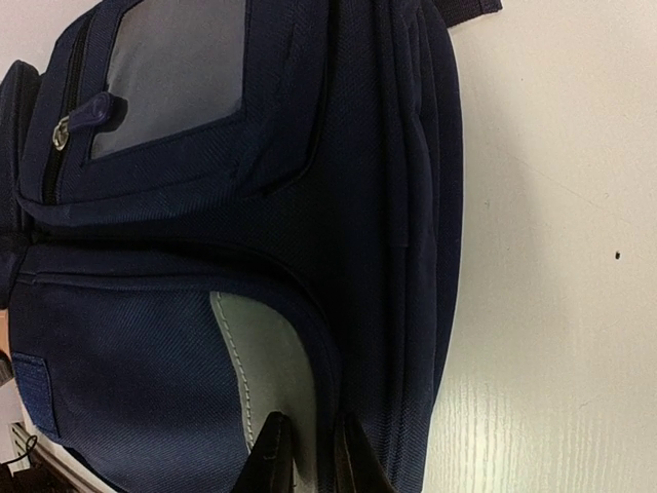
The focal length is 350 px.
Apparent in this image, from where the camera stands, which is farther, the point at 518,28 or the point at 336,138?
the point at 518,28

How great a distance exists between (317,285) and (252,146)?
0.04 metres

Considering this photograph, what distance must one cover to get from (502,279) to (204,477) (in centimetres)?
16.7

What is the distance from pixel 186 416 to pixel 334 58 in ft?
0.40

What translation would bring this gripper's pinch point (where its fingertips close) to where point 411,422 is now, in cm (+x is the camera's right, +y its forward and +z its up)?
(2.5, 0.1, -0.1)

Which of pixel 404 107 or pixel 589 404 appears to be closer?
pixel 404 107

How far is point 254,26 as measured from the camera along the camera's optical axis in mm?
93

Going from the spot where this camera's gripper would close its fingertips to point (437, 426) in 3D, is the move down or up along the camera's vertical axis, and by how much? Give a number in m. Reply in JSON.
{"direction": "down", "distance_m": 0.051}

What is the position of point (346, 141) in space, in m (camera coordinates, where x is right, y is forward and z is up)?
(0.007, 0.091, 0.028)

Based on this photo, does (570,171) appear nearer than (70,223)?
No

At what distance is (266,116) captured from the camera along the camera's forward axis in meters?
0.09

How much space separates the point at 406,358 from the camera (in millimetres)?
92

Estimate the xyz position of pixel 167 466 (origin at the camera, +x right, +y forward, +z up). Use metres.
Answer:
(-0.058, 0.108, -0.083)

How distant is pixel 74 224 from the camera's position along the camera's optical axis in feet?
0.40

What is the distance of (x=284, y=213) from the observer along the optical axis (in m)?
0.10

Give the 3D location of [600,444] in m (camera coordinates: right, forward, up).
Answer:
(0.155, 0.133, -0.110)

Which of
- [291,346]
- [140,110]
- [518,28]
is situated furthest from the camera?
[518,28]

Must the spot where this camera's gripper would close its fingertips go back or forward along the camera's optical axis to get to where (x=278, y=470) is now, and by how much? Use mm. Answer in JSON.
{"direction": "back", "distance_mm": 24}

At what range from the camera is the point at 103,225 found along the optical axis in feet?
0.38

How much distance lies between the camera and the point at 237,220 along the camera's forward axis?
0.10 m

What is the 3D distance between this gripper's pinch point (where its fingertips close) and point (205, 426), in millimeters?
43

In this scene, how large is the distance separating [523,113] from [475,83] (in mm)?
34

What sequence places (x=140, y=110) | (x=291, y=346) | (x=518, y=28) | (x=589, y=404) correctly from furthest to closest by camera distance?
(x=518, y=28), (x=589, y=404), (x=140, y=110), (x=291, y=346)

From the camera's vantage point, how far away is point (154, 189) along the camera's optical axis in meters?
0.11

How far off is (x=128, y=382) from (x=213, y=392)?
37mm

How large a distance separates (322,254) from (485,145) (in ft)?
0.46

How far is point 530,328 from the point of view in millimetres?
161
